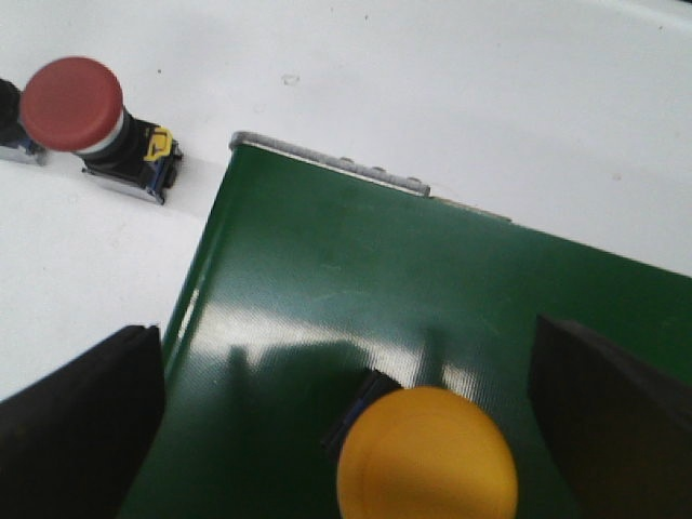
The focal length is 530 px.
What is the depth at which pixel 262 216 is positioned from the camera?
19.9cm

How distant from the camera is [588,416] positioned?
0.282 ft

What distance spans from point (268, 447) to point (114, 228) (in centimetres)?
14.6

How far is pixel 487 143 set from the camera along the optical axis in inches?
11.19

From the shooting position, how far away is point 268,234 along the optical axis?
0.198 metres

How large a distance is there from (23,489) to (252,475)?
0.127 m

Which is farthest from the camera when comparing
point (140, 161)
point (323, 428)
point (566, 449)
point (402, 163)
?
point (402, 163)

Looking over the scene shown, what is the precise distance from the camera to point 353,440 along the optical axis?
0.376 ft

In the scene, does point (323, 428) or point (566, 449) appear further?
point (323, 428)

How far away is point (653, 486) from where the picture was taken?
72mm

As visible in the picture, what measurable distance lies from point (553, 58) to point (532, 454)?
21.4cm

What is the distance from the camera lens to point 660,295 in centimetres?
19.6

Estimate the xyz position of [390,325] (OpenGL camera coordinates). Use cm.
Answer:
(1.6, -3.3, -19.2)

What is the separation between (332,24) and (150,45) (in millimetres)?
100

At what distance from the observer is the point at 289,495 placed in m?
0.178

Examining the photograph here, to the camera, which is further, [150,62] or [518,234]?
[150,62]

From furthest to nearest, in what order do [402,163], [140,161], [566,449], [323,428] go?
[402,163]
[140,161]
[323,428]
[566,449]

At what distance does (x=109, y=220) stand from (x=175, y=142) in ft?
0.173

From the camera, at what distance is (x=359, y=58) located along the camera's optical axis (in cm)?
29.4

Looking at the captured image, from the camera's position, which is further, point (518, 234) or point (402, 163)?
point (402, 163)

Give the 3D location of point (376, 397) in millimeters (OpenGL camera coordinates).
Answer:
(10, -54, -176)

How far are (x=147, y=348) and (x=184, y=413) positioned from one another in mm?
101

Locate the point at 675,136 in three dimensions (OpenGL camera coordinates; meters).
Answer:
(0.177, 0.053, -0.288)
